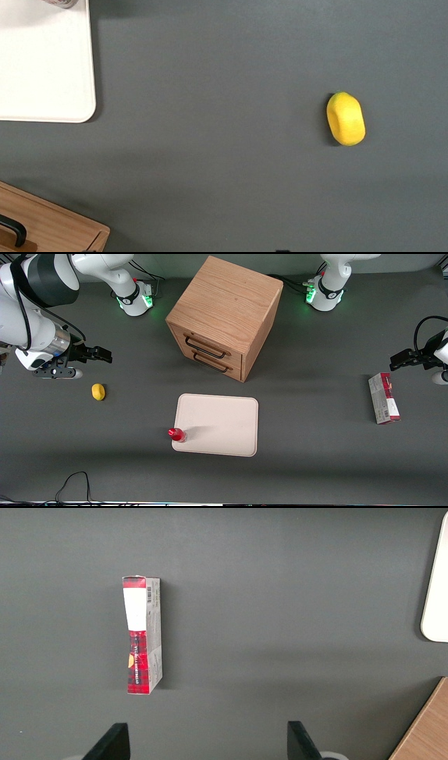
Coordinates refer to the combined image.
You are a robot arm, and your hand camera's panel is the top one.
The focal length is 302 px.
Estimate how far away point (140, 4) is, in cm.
45.2
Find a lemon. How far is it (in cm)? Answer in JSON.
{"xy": [346, 117], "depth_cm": 44.1}
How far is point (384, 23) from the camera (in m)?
0.446
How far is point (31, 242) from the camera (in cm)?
45.0
